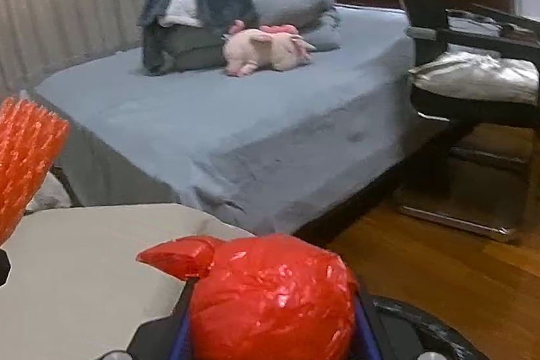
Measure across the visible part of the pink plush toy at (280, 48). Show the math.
Actual size ≈ 31.0 cm
Opposite edges: (223, 48), (313, 48)
Apparent size = 313 - 223 = 90 px
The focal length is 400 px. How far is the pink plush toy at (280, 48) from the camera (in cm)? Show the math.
Distance from the camera = focal length * actual size / apparent size = 400 * 31.0 / 90 = 137.8 cm
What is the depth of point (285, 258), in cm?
11.2
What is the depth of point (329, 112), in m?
1.06
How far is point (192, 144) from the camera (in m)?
0.86
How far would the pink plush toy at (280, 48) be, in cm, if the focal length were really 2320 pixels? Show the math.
Distance from the camera = focal length * actual size / apparent size = 2320 * 31.0 / 90 = 799.1 cm
